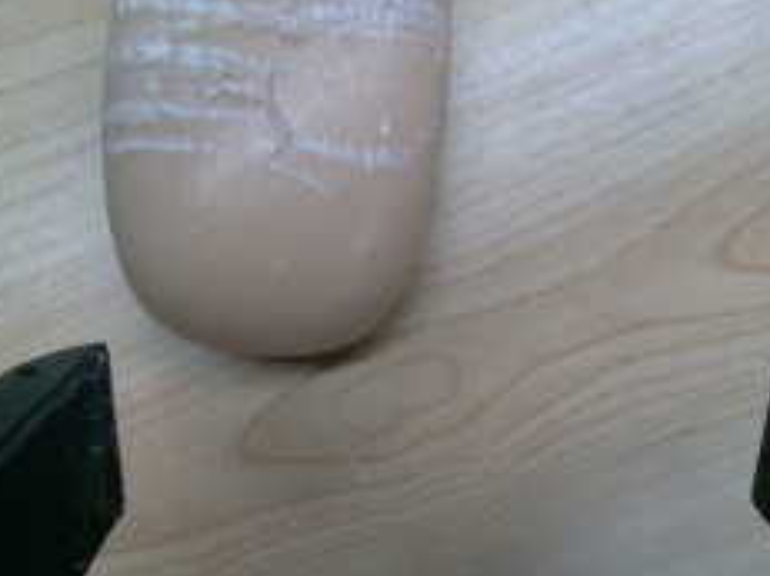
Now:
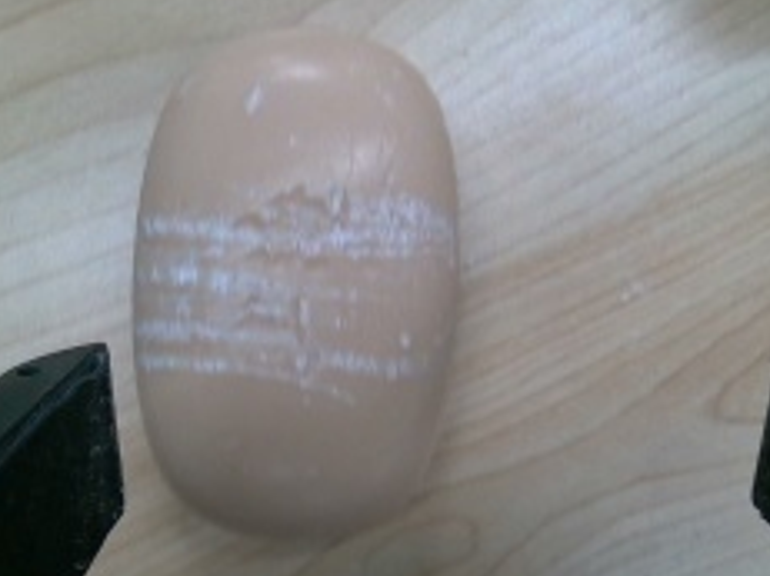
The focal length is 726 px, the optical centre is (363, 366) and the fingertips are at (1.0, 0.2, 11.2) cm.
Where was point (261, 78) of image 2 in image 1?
out of view
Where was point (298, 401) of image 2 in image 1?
[267, 185]
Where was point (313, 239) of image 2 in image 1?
[292, 13]
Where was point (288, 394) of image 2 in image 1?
[257, 177]
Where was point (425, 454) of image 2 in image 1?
[402, 263]
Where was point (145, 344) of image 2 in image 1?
[112, 128]
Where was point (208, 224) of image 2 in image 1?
out of view
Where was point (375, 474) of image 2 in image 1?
[348, 275]
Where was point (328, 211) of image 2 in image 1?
out of view
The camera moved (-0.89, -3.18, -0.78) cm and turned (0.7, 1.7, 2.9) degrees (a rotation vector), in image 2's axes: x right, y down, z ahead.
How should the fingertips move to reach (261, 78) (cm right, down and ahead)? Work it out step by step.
In image 1: out of view, so can't triangulate
Depth by eye ≈ 12.2 cm
Right of the camera = (x - centre x) · depth / focal length = (261 - 363) · 12.2 / 726 = -1.7 cm
Down from the camera = (y - centre y) · depth / focal length = (78 - 366) · 12.2 / 726 = -4.8 cm
From the fingertips = (right, down, depth) - fingertips = (-1.7, -4.8, 12.2) - (1.0, 0.2, 11.2) = (-2.7, -5.0, 1.0) cm
Between the fingers? no
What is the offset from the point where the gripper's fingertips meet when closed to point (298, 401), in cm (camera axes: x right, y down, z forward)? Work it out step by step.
In image 1: (267, 185)
Lens distortion: small
Without the rotation = (267, 185) rotated by (-0.7, -1.7, -2.9) degrees = (236, 199)
Parallax in y = 199 - 401 = -202 px
Pixels from centre = 199 - 366 = -167 px
Depth = (focal length · move down - pixels from centre · move ahead) / parallax = (726 · (-3.18) - (-167) · (-0.78)) / (-202) = (-2308.68 - 130.26) / (-202) = -2438.94 / (-202) = 12.1 cm
Right of the camera = (x - centre x) · depth / focal length = (298 - 363) · 12.1 / 726 = -1.1 cm
Down from the camera = (y - centre y) · depth / focal length = (401 - 366) · 12.1 / 726 = 0.6 cm
From the fingertips = (right, down, depth) - fingertips = (-1.1, 0.6, 12.1) - (1.0, 0.2, 11.2) = (-2.1, 0.4, 0.9) cm
Between the fingers? maybe
